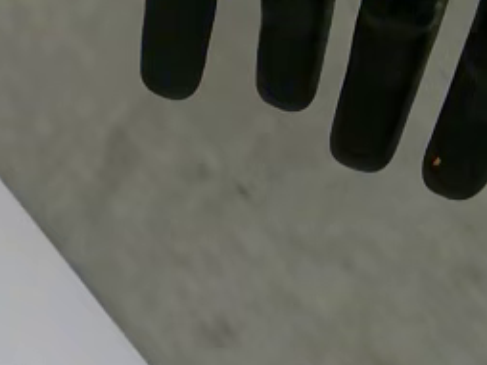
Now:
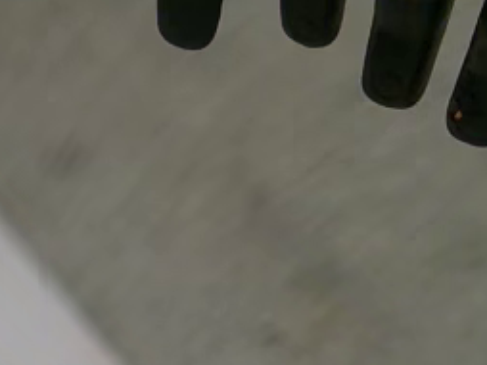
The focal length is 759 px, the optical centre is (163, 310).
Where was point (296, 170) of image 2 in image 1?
[417, 344]
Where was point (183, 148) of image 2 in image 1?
[315, 326]
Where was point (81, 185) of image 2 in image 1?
[231, 356]
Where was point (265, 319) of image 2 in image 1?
out of view
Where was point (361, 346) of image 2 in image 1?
out of view
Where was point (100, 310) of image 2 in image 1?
out of view
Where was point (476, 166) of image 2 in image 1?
out of view
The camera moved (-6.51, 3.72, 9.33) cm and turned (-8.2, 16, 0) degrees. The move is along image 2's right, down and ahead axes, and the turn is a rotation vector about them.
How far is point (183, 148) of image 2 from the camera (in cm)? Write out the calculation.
In image 1: (315, 326)
Lens distortion: small
Corrected for the turn = (315, 326) rotated by (8.2, -16, 0) degrees = (101, 217)
Disparity in x = 101 - 183 = -82 px
Pixels from centre = 101 - 163 = -62 px
Depth = (focal length * move right - pixels from centre * move ahead) / disparity = (759 * (-6.51) - (-62) * 9.33) / (-82) = (-4941.09 - (-578.46)) / (-82) = -4362.63 / (-82) = 53.2 cm
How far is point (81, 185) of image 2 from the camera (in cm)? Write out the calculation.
In image 1: (231, 356)
Lens distortion: small
Corrected for the turn = (231, 356) rotated by (8.2, -16, 0) degrees = (17, 246)
Disparity in x = 17 - 81 = -64 px
Pixels from centre = 17 - 163 = -146 px
Depth = (focal length * move right - pixels from centre * move ahead) / disparity = (759 * (-6.51) - (-146) * 9.33) / (-64) = (-4941.09 - (-1362.18)) / (-64) = -3578.91 / (-64) = 55.9 cm
